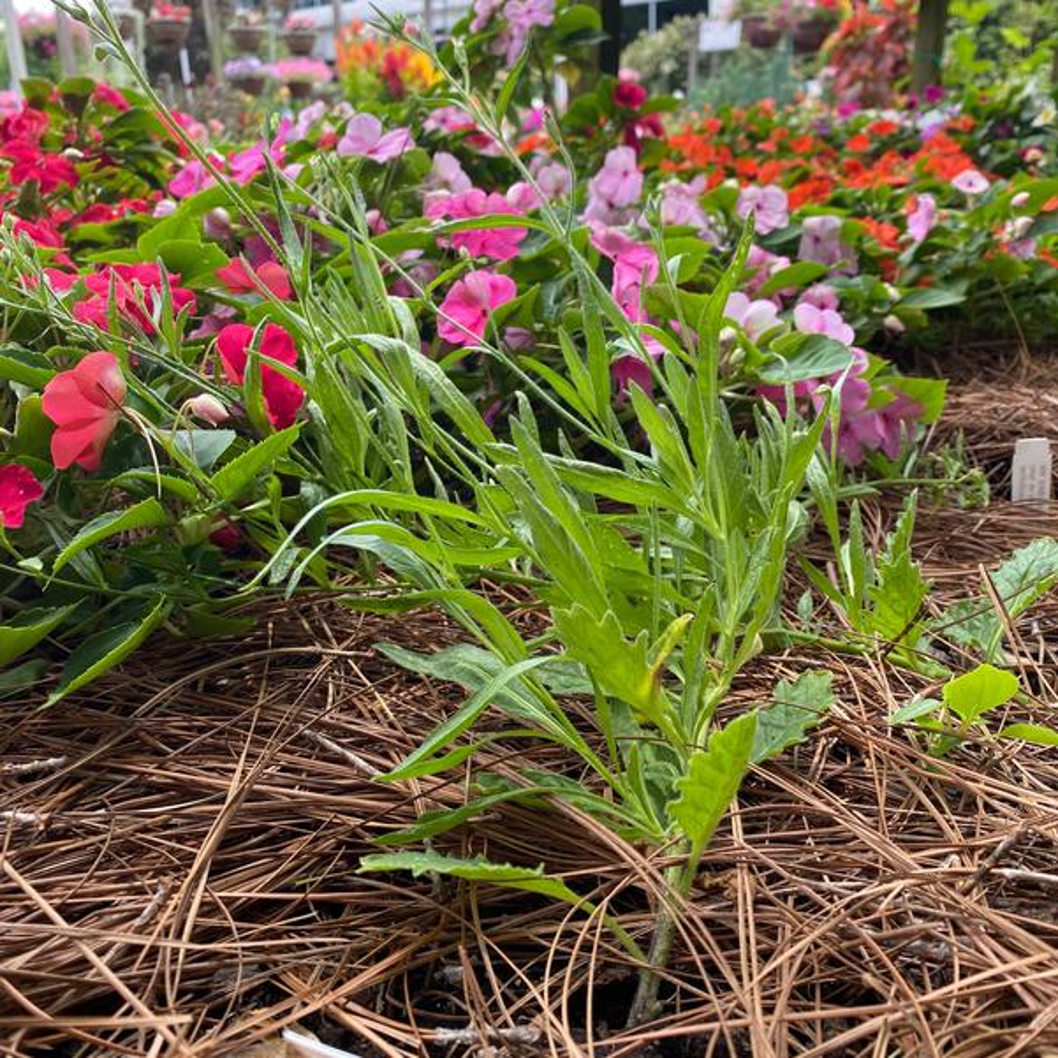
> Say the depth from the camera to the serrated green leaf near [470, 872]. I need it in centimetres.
The depth is 43.0 cm.
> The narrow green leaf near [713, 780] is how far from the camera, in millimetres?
That's 422 mm.
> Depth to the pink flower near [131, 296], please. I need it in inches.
Approximately 23.8 in.
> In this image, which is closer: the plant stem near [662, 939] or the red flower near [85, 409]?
The plant stem is closest.
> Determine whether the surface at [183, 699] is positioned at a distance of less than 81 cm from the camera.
yes
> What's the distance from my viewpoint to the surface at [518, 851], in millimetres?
Roughly 479 mm from the viewpoint.
